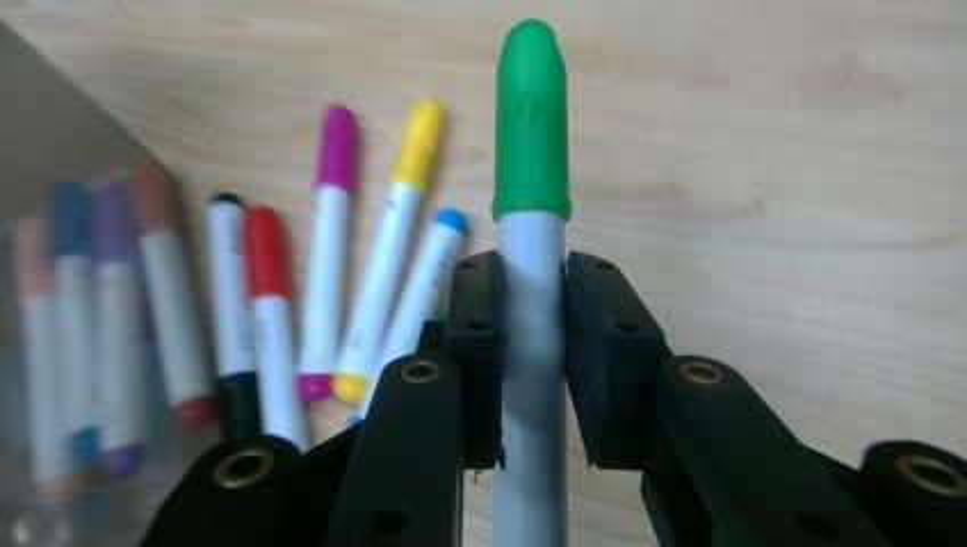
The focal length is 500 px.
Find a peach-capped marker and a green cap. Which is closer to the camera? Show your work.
Peach-capped marker: at (190, 384), depth ≈ 19.3 cm
Green cap: at (532, 74), depth ≈ 11.9 cm
Compare the depths: 11.9 < 19.3
Answer: green cap
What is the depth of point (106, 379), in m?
0.178
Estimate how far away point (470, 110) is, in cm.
23.7
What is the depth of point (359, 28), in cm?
26.9
